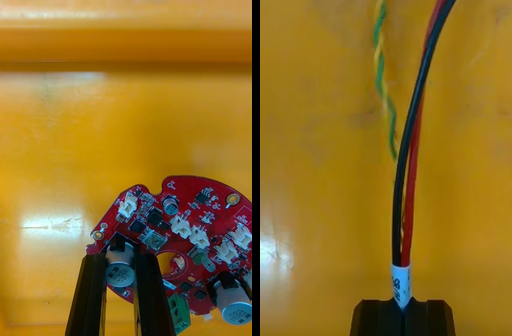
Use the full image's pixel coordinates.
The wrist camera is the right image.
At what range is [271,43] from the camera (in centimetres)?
9.3

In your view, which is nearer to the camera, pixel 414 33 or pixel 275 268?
pixel 414 33

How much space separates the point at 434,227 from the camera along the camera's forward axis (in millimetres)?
112

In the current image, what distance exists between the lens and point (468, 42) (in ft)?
0.296

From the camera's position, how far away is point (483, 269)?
0.383 ft

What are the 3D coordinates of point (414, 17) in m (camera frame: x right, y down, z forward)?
(0.006, -0.034, 0.088)

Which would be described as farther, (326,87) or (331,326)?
(331,326)

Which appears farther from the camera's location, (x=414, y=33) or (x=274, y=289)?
(x=274, y=289)

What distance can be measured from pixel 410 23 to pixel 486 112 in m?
0.028

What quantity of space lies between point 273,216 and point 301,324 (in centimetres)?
3.7

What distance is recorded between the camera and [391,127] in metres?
0.100

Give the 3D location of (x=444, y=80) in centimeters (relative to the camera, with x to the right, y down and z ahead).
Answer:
(1.4, -2.1, 9.4)

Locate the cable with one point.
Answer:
(432, 41)

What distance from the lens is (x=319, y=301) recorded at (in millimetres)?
125

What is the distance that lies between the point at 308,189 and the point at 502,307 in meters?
0.065

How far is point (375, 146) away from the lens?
0.337 ft

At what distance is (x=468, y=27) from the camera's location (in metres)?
0.089

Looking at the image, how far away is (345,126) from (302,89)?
0.013 metres
